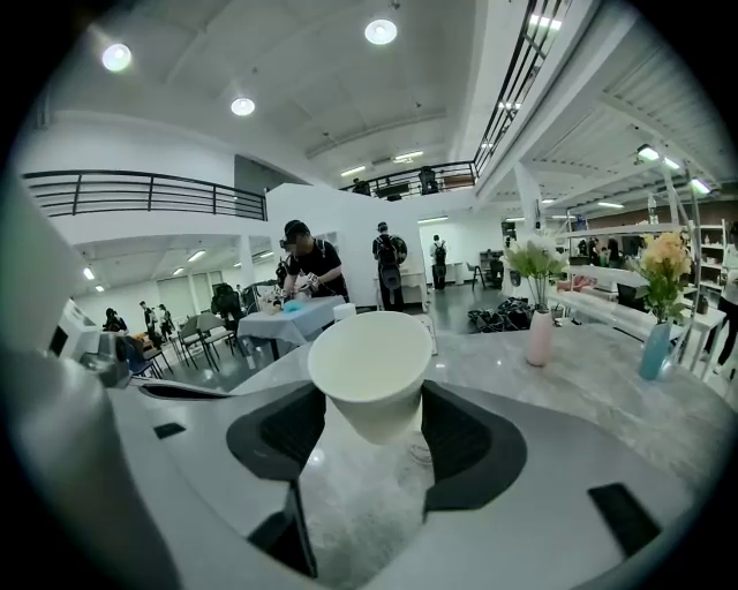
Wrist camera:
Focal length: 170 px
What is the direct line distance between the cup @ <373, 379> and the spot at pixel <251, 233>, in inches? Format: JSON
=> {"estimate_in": 194.1}
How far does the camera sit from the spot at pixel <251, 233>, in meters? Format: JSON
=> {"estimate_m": 3.662}
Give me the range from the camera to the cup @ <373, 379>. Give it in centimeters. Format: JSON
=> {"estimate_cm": 8.4}
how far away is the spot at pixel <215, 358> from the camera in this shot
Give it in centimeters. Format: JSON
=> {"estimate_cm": 217.3}
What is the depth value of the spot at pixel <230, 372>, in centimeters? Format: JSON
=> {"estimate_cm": 177.7}
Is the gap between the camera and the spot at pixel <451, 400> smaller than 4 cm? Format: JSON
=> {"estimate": false}
